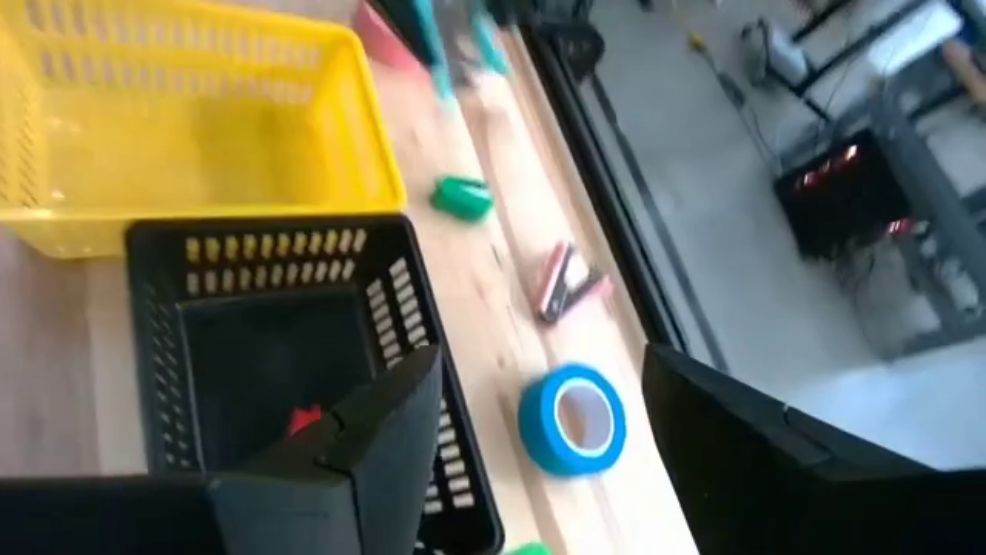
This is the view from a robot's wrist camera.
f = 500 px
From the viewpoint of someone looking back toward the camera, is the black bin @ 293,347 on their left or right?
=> Right.
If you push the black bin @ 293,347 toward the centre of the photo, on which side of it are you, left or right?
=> Left.
